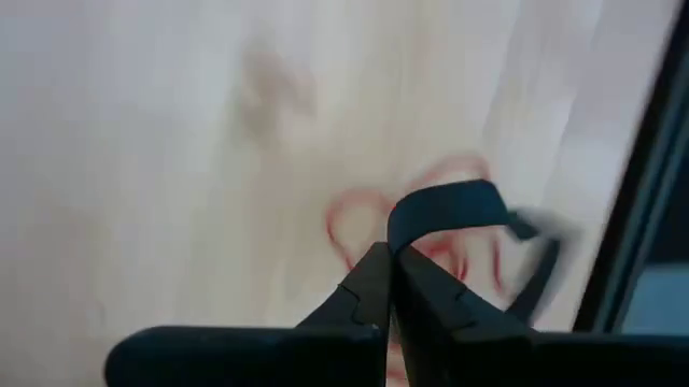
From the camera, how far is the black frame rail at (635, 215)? 8.1 inches
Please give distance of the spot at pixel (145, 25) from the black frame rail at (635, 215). 11.4 inches
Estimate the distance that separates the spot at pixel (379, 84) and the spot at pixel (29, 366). 9.5 inches
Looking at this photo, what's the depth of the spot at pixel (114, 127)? 6.9 inches
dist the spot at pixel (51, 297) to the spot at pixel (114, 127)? 3.8 inches
